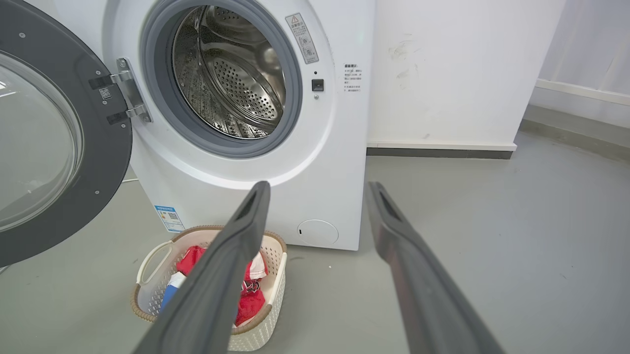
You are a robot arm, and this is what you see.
Measured from the camera, point (484, 68) is 88.8 cm away.
Comparing how far point (514, 182) and point (125, 59) are from the camera, the nearer is point (125, 59).
Point (173, 83) lies at roughly 56.6 cm from the camera.
Comparing how far point (104, 293) and point (350, 92) are from the camera, the farther is point (104, 293).
The depth of point (297, 260) is 70.5 cm.
